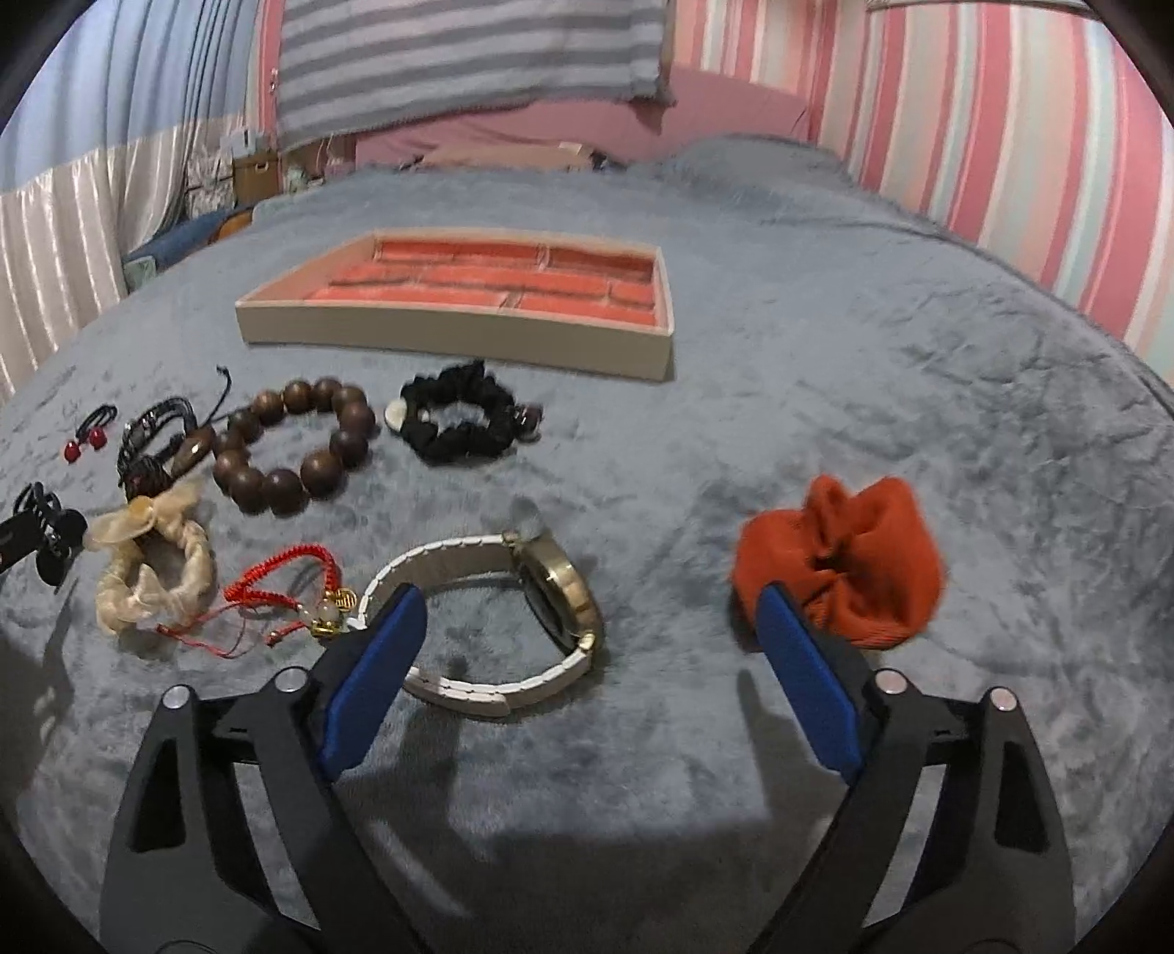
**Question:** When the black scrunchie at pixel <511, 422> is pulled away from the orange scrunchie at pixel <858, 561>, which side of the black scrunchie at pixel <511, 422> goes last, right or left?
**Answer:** Right.

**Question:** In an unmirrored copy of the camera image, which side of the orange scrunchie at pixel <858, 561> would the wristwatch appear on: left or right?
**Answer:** Left.

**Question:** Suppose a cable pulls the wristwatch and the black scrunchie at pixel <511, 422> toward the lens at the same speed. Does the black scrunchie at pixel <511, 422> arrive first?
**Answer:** No.

